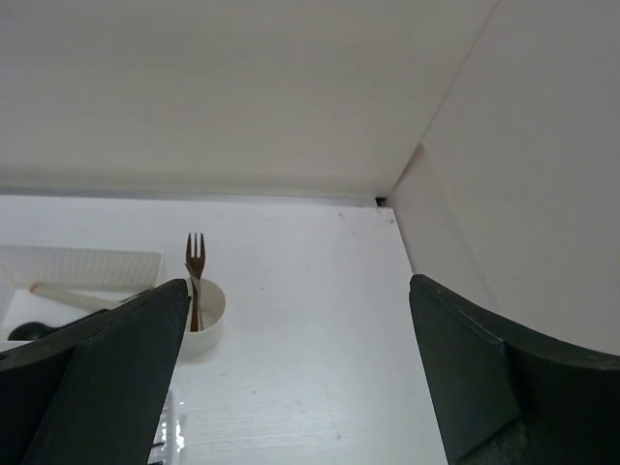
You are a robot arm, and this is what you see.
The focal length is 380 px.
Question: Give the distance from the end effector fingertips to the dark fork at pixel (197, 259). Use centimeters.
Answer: 35.4

